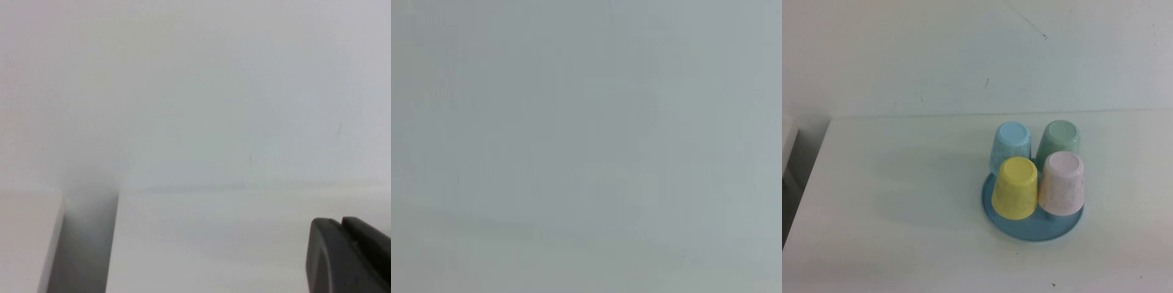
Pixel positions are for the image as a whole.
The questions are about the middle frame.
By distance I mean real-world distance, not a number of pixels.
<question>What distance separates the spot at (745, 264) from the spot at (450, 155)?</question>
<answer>The distance is about 9.2 in.</answer>
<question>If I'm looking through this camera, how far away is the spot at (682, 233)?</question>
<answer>The depth is 23.7 in.</answer>
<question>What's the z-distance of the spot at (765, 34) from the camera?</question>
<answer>It's roughly 22.4 in from the lens.</answer>
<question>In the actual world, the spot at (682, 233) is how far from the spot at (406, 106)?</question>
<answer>~8.9 in</answer>
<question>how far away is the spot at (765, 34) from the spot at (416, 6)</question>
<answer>It's about 9.6 in.</answer>
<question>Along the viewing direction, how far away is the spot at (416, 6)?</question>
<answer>Roughly 22.3 in from the viewpoint.</answer>
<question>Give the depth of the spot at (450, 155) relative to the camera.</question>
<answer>Roughly 24.0 in.</answer>
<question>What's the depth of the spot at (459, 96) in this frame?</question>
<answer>23.3 in from the camera.</answer>
